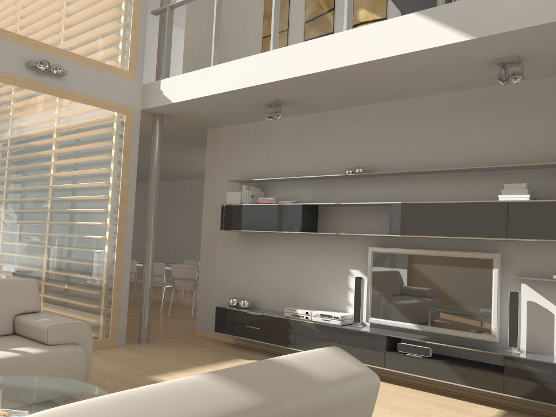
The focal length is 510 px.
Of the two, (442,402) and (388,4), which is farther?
(388,4)

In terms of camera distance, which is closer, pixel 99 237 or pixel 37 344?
pixel 37 344

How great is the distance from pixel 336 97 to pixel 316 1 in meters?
1.46

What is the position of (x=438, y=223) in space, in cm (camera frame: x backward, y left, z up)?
(-440, -137, -13)

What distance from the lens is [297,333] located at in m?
5.24

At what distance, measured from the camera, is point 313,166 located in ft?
18.6

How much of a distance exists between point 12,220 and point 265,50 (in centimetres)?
344

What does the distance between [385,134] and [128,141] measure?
2.85 m

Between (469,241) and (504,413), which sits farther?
(469,241)

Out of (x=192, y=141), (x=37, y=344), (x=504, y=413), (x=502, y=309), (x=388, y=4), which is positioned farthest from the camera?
(x=192, y=141)

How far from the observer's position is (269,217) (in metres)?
5.60

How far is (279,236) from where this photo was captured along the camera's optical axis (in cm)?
588

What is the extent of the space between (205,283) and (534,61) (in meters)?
4.46

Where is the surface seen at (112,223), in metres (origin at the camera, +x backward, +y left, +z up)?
(-5.63, 1.83, -0.17)

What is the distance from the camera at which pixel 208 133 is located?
22.3ft

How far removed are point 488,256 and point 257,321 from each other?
2.51m

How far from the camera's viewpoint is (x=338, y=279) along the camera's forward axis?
5.33 m

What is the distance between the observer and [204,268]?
6623mm

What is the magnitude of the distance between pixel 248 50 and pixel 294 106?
143 cm

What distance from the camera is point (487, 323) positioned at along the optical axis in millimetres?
4280

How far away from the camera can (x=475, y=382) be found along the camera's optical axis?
4100mm

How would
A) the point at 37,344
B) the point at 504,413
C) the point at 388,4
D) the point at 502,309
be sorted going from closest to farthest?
the point at 37,344 < the point at 504,413 < the point at 502,309 < the point at 388,4

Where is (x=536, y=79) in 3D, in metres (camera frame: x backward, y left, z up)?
(-4.28, -2.14, 1.07)
